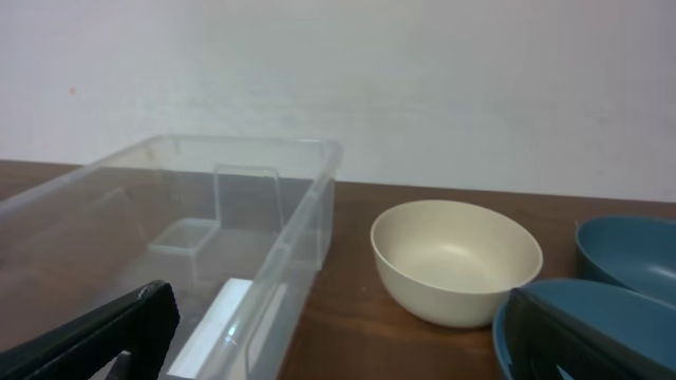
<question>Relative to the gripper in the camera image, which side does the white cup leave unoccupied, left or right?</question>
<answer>left</answer>
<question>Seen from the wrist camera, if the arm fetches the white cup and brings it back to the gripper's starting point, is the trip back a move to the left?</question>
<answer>yes</answer>
